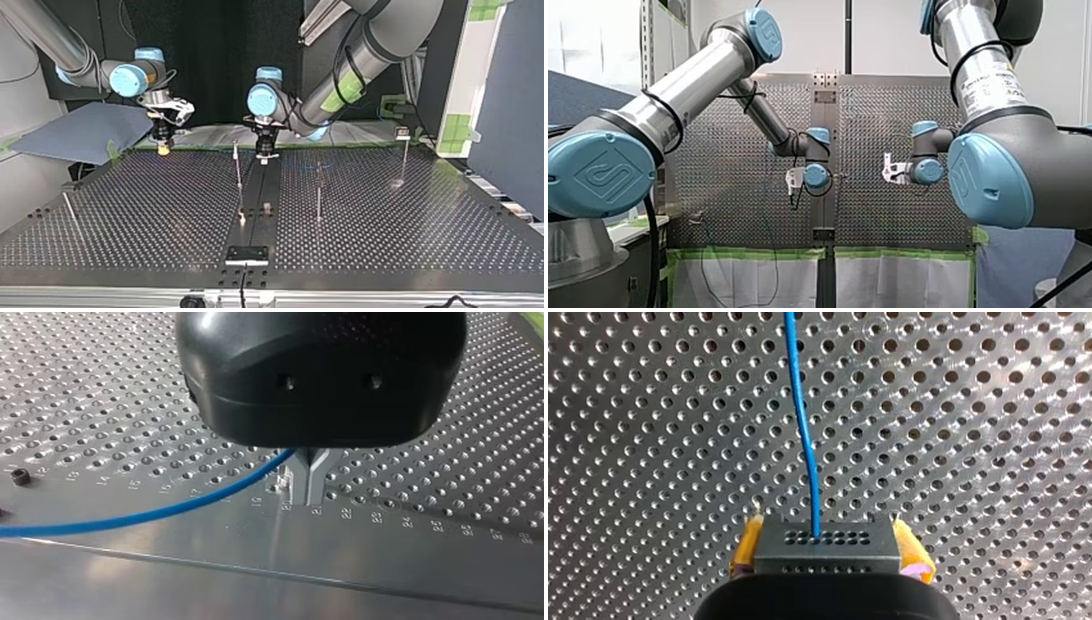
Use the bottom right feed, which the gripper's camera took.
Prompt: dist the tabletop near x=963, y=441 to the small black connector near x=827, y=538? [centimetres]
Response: About 19.3 centimetres.

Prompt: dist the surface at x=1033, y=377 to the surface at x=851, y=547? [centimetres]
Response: About 20.6 centimetres.

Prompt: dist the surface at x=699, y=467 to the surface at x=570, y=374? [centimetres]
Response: About 11.4 centimetres.

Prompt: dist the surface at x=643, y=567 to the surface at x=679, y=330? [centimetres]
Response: About 22.8 centimetres.

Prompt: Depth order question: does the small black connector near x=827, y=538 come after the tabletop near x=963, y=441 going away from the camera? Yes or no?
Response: No.

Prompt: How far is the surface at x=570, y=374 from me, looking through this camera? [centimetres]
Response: About 28.5 centimetres.

